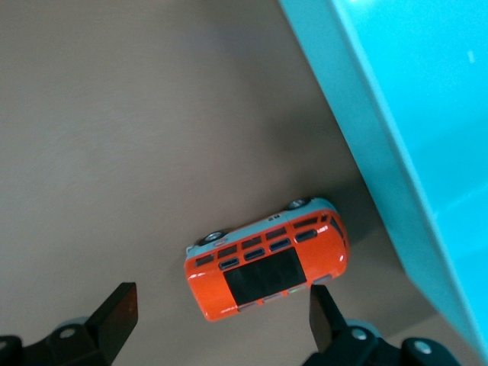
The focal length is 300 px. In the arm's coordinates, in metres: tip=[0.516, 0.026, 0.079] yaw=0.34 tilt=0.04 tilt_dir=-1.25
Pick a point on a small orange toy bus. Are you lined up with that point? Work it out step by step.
Small orange toy bus: pixel (241, 268)
Where the gripper would land: (229, 265)
Error right in the image ≈ 0.008 m
Error up in the image ≈ -0.002 m
Image right, in the arm's axes = (cos(yaw), sin(yaw)) = (cos(0.34), sin(0.34)) = (0.943, 0.333)
Image up, in the arm's axes = (-sin(yaw), cos(yaw)) = (-0.333, 0.943)
Move = error right × image right + error up × image up = 0.008 × (0.943, 0.333) + (-0.002) × (-0.333, 0.943) = (0.008, 0.001) m
Goal = tip + move = (0.516, 0.026) + (0.008, 0.001) = (0.524, 0.027) m
Length of the move = √(0.008² + 0.001²) = 0.008 m
Lined up (within 0.02 m)? 0.008 < 0.02, so yes
